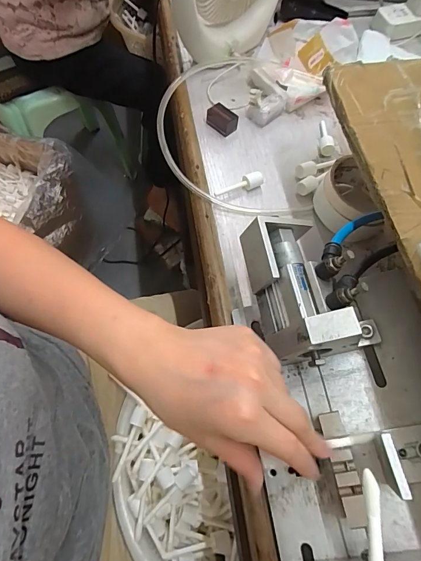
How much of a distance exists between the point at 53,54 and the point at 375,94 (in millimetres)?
771

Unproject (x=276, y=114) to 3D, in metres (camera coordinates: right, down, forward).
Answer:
(0.093, -0.237, 0.490)

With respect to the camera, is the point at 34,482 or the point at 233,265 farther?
the point at 233,265

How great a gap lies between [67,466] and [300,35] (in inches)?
23.95

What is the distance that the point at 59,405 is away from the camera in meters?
0.332

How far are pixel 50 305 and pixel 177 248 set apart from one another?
35.38 inches

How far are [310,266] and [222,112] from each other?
0.284 metres

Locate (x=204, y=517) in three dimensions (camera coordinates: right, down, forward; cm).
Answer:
(-0.8, 28.8, 47.0)

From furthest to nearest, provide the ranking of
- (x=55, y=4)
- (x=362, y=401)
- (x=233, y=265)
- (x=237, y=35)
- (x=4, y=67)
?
1. (x=4, y=67)
2. (x=55, y=4)
3. (x=237, y=35)
4. (x=233, y=265)
5. (x=362, y=401)

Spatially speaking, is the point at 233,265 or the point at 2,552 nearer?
the point at 2,552

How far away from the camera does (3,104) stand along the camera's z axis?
2.879ft

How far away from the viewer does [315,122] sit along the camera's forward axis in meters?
0.498

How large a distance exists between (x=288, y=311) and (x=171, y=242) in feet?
2.948

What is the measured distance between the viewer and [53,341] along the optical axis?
454mm

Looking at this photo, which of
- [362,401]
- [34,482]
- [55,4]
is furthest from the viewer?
[55,4]

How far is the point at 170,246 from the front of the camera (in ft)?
3.784

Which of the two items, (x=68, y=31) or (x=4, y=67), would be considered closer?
(x=68, y=31)

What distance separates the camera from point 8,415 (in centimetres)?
22.6

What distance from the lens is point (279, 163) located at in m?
0.454

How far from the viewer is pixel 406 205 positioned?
0.270 meters

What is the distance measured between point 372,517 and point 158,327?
15.6cm

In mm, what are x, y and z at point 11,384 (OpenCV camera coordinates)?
(-126, 64, 233)

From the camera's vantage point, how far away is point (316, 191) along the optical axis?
427 mm
